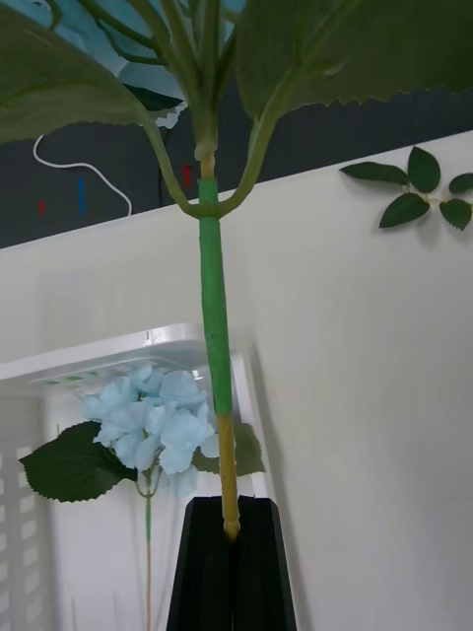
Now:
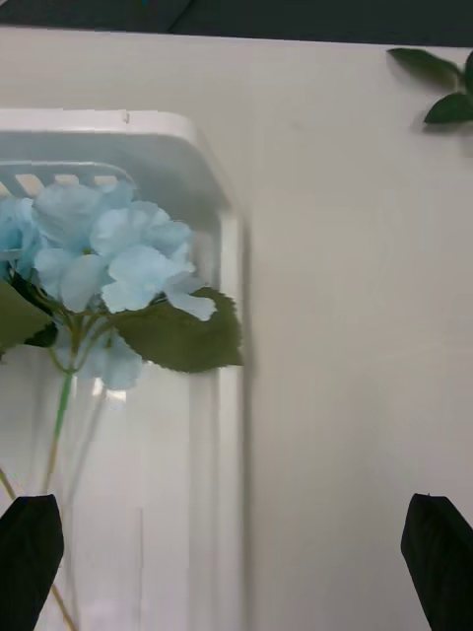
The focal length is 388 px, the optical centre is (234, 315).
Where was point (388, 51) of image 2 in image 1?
[341, 170]
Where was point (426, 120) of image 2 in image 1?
[381, 225]
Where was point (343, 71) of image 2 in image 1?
[305, 197]
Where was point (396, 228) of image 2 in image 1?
[375, 319]
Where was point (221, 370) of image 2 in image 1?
[252, 475]
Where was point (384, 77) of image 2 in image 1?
[340, 192]
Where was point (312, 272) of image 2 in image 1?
[313, 372]
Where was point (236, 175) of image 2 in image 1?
[238, 307]
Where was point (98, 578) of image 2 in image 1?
out of view
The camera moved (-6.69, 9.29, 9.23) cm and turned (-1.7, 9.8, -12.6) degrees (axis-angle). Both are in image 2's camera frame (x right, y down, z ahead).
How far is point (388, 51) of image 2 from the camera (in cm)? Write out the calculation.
Same point in image 1: (341, 170)
Lens distortion: too large to triangulate
Estimated depth ≈ 36.5 cm
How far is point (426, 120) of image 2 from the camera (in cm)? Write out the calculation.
Same point in image 1: (381, 225)
Lens distortion: small
Without the rotation = (381, 225) rotated by (1.7, -9.8, 12.6) degrees = (326, 244)
Shift in y = 244 - 120 = 124 px
Pixels from centre = 244 - 315 = -71 px
Depth = (focal length · move down - pixels from centre · move ahead) / shift = (388 · 9.29 - (-71) · 9.23) / 124 = (3604.52 - (-655.33)) / 124 = 4259.85 / 124 = 34.4 cm
